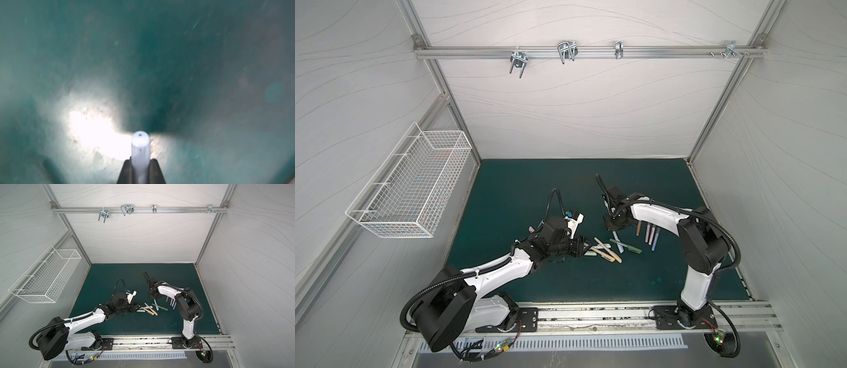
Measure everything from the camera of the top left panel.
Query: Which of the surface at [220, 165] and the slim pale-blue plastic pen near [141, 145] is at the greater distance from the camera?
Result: the surface at [220, 165]
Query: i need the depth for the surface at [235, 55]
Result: 4.2 inches
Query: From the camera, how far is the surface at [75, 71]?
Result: 4.2 inches
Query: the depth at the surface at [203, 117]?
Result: 4.6 inches
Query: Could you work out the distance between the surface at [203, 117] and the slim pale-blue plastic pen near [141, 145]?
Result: 2.2 inches
